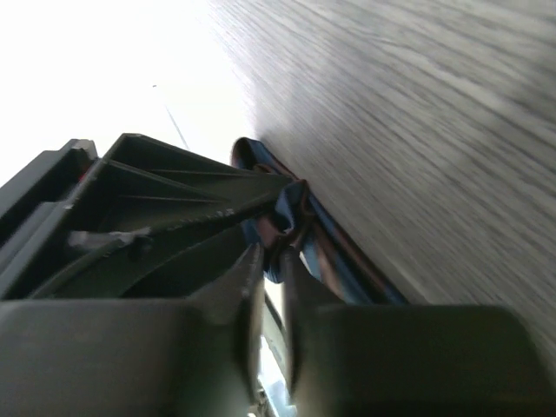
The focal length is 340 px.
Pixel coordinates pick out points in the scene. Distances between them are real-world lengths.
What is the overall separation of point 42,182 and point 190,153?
0.060m

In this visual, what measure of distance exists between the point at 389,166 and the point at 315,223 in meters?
0.060

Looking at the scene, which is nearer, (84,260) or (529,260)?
(529,260)

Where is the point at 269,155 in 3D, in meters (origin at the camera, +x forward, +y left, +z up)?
(0.181, 0.005, 0.028)

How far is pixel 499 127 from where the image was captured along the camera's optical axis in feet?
0.210

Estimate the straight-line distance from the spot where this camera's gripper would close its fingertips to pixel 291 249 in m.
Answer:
0.020

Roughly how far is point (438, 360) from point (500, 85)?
0.177ft

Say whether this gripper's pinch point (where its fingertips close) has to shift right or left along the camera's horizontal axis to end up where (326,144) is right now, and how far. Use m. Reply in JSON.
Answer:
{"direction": "right", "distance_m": 0.020}

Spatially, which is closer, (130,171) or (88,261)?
(88,261)

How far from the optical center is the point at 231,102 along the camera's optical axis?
220 mm

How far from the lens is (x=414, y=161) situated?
88 mm

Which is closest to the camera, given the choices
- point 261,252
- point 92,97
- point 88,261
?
point 88,261

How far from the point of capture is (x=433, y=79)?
7.4cm

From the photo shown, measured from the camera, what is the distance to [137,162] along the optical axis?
153mm

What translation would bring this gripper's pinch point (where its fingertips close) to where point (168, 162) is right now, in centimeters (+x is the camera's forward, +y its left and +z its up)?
(0.6, 4.8, 3.9)

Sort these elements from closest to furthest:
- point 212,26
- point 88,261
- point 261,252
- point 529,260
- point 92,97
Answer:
1. point 529,260
2. point 88,261
3. point 261,252
4. point 212,26
5. point 92,97

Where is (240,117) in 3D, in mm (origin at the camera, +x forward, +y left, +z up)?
(214, 25, 57)

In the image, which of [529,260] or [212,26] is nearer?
[529,260]

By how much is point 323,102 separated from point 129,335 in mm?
103

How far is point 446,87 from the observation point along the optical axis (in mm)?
72

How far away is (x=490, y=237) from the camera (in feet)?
0.245

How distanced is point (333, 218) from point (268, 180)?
3.5 centimetres

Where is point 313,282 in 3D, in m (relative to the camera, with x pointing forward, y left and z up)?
(0.097, -0.010, -0.021)

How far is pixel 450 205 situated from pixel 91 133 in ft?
2.480

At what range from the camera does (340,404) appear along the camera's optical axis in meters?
0.034

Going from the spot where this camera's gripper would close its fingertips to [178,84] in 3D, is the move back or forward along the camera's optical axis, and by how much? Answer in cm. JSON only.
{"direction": "forward", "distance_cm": 23.5}

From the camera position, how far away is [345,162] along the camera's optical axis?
11.9 cm
